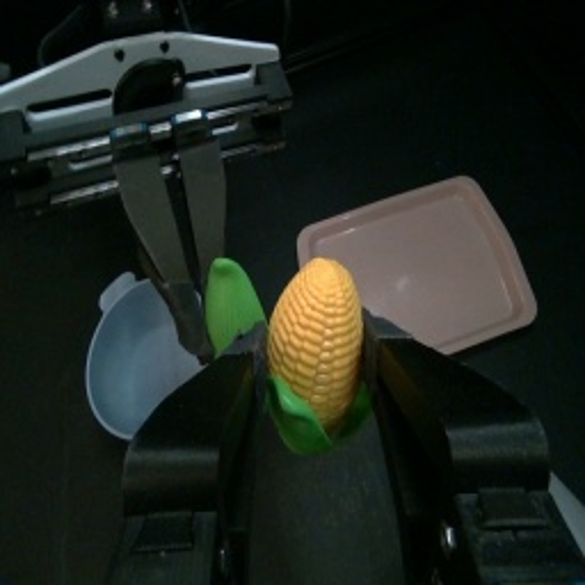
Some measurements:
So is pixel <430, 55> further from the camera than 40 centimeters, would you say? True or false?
True.
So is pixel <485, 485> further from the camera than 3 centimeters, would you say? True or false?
True.
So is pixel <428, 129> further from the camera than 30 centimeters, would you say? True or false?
True.
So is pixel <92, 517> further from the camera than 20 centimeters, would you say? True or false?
True.
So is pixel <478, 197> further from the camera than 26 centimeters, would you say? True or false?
True.
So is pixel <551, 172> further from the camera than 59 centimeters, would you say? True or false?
False.
